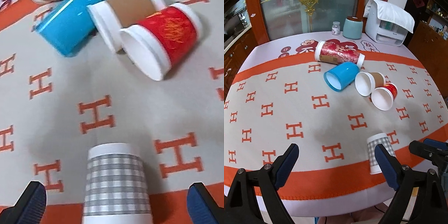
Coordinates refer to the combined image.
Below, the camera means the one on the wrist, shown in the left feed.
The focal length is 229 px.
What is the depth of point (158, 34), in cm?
21.7
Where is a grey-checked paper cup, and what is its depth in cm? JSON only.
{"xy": [115, 190], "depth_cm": 19.8}
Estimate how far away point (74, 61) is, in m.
0.334
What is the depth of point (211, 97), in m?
0.244
